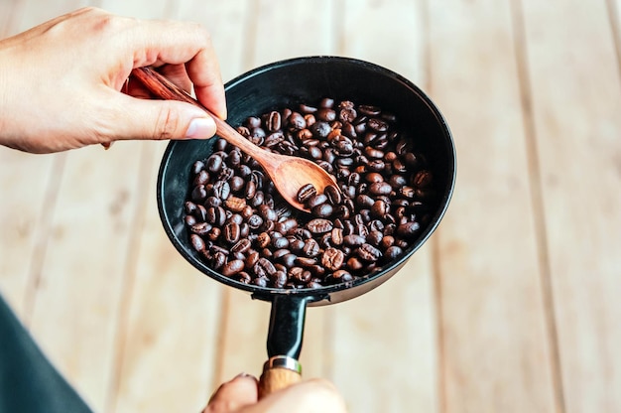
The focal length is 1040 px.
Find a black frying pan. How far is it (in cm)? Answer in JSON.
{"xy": [291, 95], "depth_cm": 59.5}
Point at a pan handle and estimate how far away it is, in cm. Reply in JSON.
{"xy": [284, 344], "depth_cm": 48.2}
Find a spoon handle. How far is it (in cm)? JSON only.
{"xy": [184, 96], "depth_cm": 55.0}
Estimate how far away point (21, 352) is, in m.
0.554
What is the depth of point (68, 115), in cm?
52.8
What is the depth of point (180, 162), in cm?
56.6
